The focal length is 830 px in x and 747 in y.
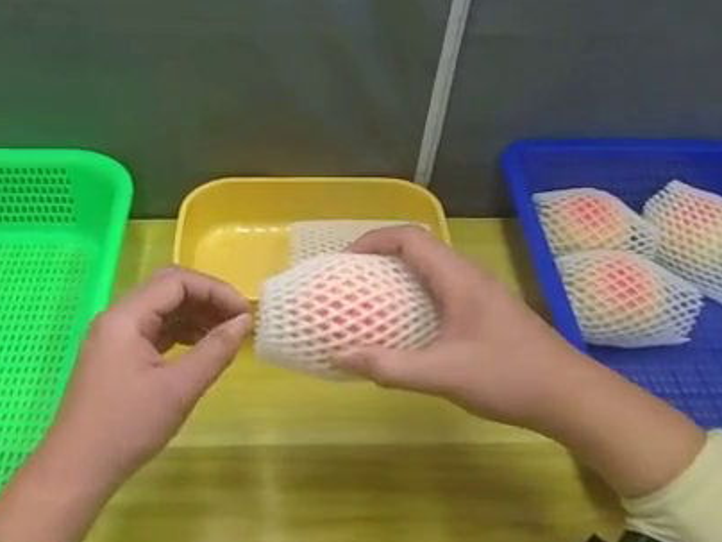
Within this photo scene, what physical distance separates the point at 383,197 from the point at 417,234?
0.903 ft

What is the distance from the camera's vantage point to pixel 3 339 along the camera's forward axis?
0.721 metres

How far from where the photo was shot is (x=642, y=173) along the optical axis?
0.788 m

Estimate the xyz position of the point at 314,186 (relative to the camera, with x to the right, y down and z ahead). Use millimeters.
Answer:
(-43, -86, 761)

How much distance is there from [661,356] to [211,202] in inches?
16.33

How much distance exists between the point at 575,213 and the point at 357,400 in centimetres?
26.9

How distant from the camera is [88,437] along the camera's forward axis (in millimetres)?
457

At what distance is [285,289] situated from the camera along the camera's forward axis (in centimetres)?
48.3

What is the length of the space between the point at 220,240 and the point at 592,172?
35.3 cm

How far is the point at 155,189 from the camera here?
0.801 meters

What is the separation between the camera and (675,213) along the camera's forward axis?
0.780 m

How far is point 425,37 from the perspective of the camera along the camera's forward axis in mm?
679

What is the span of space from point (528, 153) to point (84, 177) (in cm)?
41.4

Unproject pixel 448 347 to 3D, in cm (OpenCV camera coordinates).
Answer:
(4.5, 4.3, 46.4)

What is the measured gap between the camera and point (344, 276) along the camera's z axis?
0.483 meters

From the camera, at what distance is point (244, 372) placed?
707mm

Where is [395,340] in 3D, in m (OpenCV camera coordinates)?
(0.019, 0.042, 0.492)

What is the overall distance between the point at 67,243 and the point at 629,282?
51.0 cm
